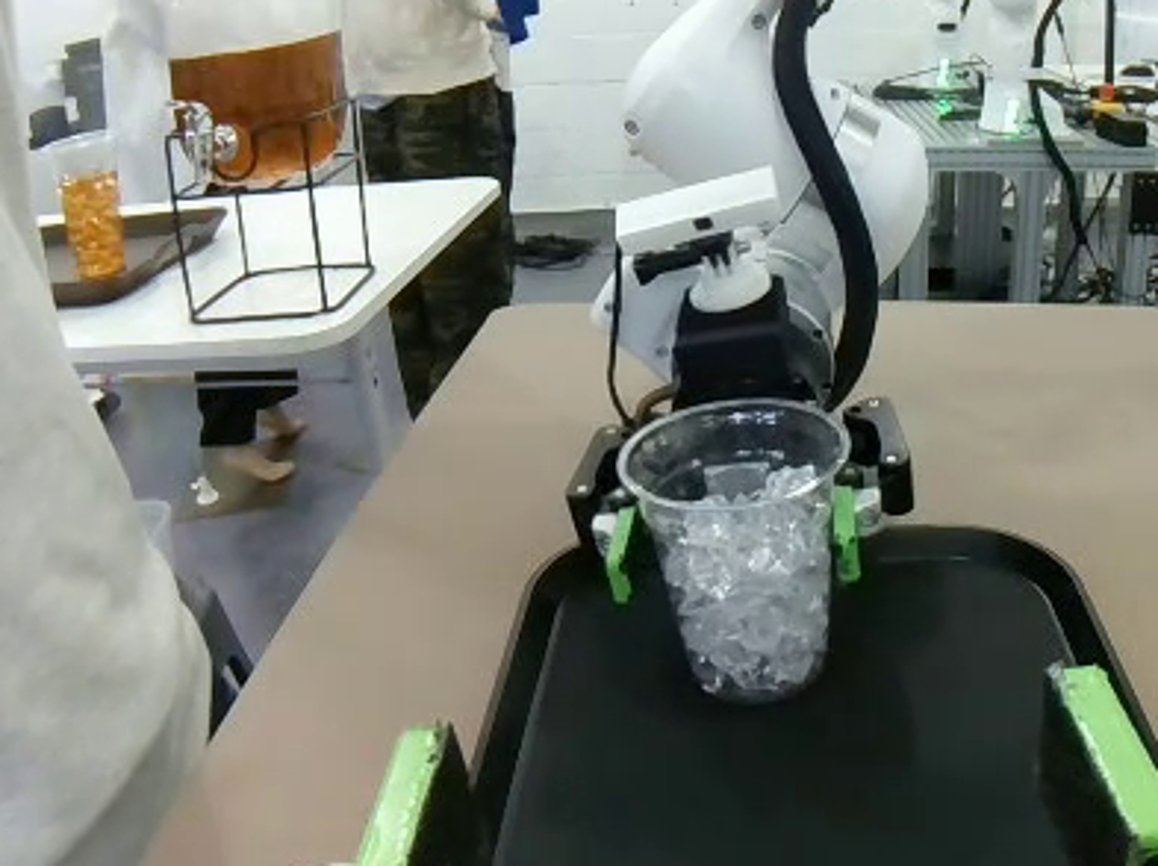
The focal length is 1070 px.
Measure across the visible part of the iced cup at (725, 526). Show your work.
True size ~ 12.7 cm
Opposite edges: (708, 691), (739, 401)
Size in the image = sqrt((739 - 708)**2 + (691 - 401)**2) = 292 px
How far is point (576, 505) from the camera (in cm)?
45.7
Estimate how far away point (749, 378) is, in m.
0.488
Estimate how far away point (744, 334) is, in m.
0.485
